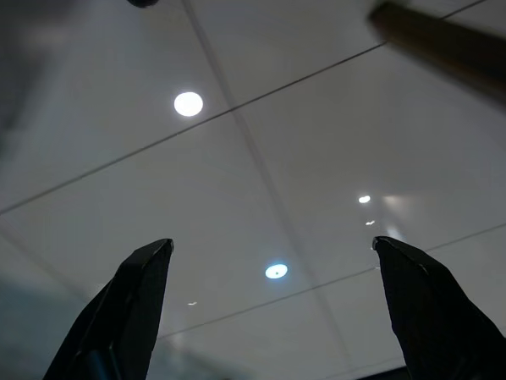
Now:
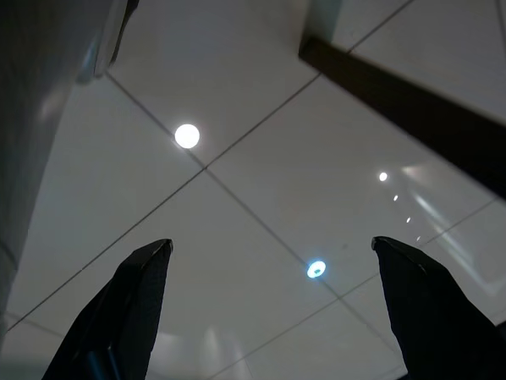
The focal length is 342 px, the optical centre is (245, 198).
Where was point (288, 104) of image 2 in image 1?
[364, 57]
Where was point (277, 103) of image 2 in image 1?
[353, 52]
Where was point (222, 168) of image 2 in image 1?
[272, 103]
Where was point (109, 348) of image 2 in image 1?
on the gripper
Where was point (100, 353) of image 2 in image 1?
on the gripper
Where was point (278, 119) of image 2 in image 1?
[347, 70]
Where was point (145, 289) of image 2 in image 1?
on the gripper
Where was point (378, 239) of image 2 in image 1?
on the gripper
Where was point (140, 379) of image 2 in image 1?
on the gripper
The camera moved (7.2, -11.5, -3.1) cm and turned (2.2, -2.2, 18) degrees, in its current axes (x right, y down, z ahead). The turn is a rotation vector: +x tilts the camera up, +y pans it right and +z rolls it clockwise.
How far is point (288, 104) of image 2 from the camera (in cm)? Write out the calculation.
Match in image 1: (364, 57)
Lens distortion: small
Corrected for the turn = (364, 57) rotated by (-2.2, 2.2, -18) degrees = (329, 39)
Shift in y = 39 - 104 = -65 px
Pixels from centre = 39 - 198 = -159 px
Depth = (focal length * move down - pixels from centre * move ahead) / shift = (342 * (-11.5) - (-159) * (-3.1)) / (-65) = (-3933 - 492.9) / (-65) = -4425.9 / (-65) = 68.1 cm
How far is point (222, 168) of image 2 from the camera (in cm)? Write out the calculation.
Match in image 1: (272, 103)
Lens distortion: small
Corrected for the turn = (272, 103) rotated by (-2.2, 2.2, -18) degrees = (256, 111)
Shift in y = 111 - 168 = -57 px
Pixels from centre = 111 - 198 = -87 px
Depth = (focal length * move down - pixels from centre * move ahead) / shift = (342 * (-11.5) - (-87) * (-3.1)) / (-57) = (-3933 - 269.7) / (-57) = -4202.7 / (-57) = 73.7 cm
